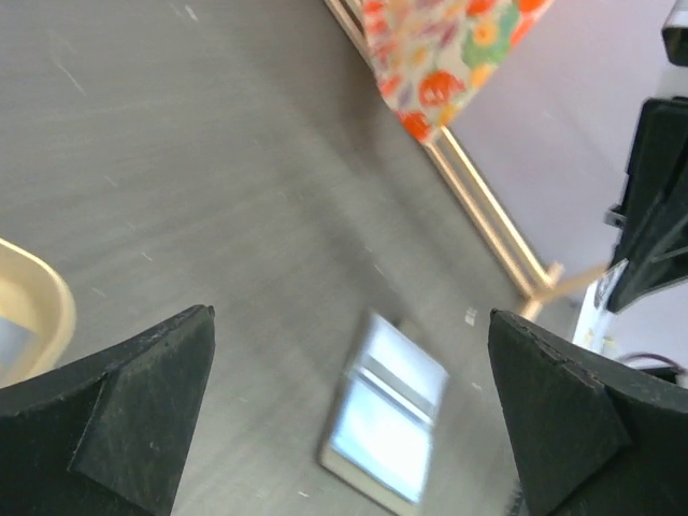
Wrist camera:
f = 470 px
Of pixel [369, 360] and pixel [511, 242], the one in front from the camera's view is pixel [369, 360].
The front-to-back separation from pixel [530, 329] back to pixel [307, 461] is 22.2 centimeters.
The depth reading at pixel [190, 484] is 28.2 centimeters.
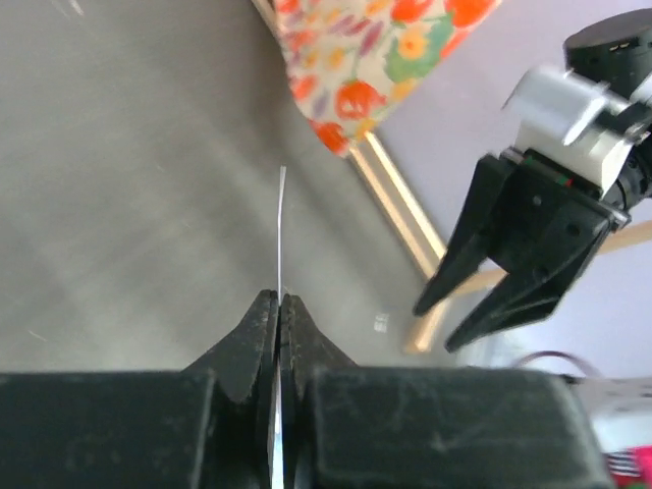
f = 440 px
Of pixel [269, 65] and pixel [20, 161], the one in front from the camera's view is pixel [20, 161].
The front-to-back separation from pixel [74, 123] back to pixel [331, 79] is 9.0 centimeters.
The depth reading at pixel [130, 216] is 34.7 centimeters.
